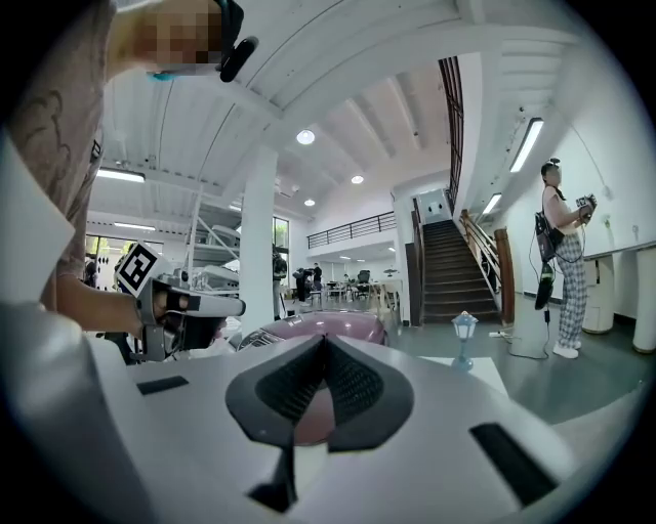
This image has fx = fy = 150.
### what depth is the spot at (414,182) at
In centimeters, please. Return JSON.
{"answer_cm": 601.9}

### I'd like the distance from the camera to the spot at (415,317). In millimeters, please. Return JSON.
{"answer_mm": 2133}

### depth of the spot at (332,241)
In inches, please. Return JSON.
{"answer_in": 319.0}

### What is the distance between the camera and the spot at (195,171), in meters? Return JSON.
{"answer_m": 1.925}

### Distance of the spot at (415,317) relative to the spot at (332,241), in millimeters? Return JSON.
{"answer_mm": 6350}

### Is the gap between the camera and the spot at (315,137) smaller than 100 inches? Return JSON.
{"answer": false}

